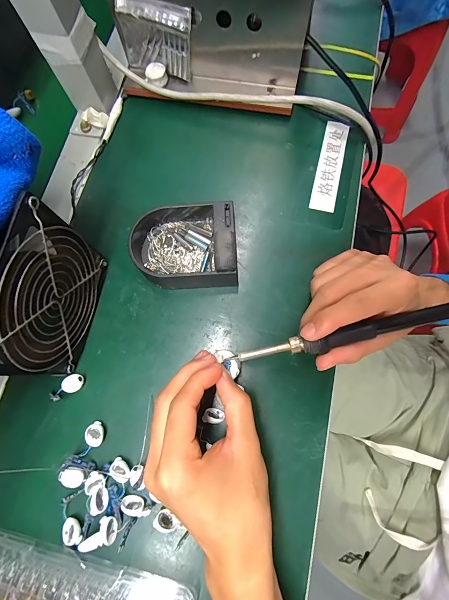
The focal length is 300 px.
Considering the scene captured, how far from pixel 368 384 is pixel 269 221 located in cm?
25.3

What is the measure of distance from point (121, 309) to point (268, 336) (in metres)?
0.145

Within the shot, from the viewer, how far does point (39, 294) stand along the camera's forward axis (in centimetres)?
22.0

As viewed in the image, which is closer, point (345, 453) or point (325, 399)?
point (325, 399)

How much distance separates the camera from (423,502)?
14.34 inches

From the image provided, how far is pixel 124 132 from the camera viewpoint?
0.355 metres

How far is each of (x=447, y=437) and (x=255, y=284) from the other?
1.041 feet

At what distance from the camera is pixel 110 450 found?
26.3cm

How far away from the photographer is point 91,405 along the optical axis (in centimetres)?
27.4

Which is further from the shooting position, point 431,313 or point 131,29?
point 131,29

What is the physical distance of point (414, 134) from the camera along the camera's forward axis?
3.799ft

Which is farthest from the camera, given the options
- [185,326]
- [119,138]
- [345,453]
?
[345,453]

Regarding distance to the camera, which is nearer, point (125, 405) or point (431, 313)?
point (431, 313)

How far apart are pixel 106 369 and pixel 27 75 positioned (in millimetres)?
376

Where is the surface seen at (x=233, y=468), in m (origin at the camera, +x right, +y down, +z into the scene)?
(0.006, 0.111, 0.197)

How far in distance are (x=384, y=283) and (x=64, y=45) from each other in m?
0.360

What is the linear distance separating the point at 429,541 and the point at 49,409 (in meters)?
0.450

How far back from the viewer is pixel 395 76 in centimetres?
120.4

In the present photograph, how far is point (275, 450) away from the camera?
0.841 ft

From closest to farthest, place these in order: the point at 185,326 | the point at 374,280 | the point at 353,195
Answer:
the point at 374,280 → the point at 185,326 → the point at 353,195

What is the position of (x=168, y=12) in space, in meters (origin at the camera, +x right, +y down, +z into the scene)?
(-0.055, -0.281, 0.293)

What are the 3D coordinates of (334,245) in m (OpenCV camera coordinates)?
(0.110, -0.055, 0.302)

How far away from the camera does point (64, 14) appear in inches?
10.40
